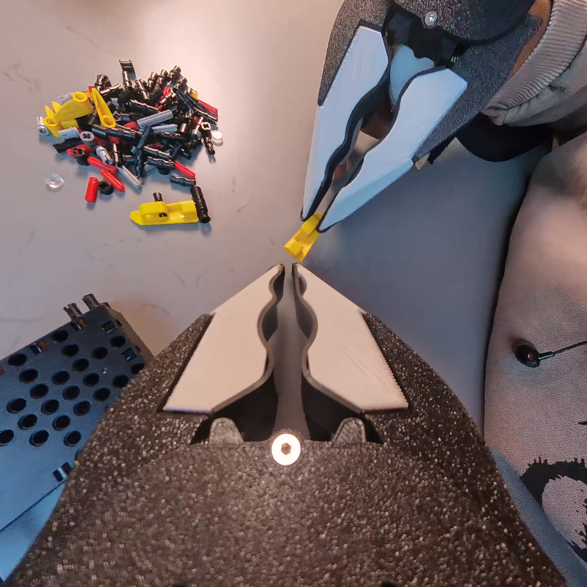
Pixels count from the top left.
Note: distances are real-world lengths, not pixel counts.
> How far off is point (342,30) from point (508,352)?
approximately 234 mm
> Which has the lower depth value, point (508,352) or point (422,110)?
point (422,110)
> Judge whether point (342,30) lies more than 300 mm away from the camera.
no
